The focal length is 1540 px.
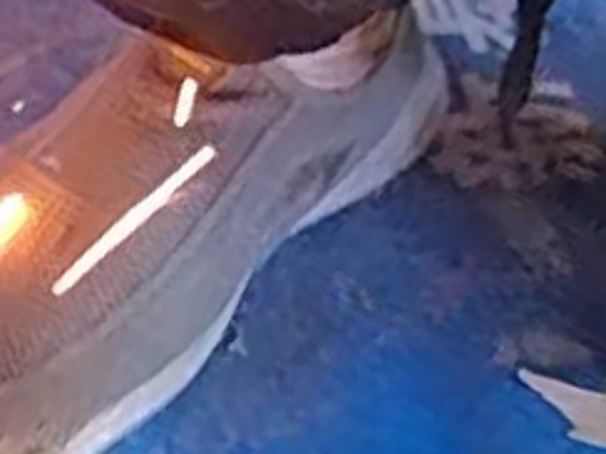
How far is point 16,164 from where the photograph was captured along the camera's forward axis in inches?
20.39

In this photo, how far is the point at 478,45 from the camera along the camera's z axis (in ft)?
2.163

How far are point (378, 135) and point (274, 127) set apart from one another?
0.063 meters

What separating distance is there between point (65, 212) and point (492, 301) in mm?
161

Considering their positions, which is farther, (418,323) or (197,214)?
(418,323)

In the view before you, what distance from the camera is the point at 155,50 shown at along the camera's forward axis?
51.7cm

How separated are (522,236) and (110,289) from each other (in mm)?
174

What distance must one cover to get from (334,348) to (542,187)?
120mm

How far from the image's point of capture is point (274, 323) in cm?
53.8

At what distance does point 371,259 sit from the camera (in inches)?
22.18

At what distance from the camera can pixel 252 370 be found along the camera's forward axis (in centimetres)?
52.3

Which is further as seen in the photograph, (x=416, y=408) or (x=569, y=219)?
(x=569, y=219)

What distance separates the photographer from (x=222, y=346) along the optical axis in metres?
0.528

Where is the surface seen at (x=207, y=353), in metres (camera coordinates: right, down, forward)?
(-0.032, 0.042, 0.515)

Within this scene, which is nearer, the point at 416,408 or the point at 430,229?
the point at 416,408

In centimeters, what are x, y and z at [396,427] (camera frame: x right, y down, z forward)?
(3.1, 6.7, 51.0)

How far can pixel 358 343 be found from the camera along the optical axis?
1.761ft

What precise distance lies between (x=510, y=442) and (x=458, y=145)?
14.5 cm

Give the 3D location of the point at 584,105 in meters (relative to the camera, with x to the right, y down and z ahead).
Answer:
(0.116, -0.050, 0.635)

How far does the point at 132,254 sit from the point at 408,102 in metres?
0.139

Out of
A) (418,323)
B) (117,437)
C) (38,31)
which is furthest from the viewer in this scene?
(38,31)

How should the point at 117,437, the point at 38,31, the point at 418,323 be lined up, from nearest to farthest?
the point at 117,437 → the point at 418,323 → the point at 38,31

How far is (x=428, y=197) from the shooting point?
1.927ft
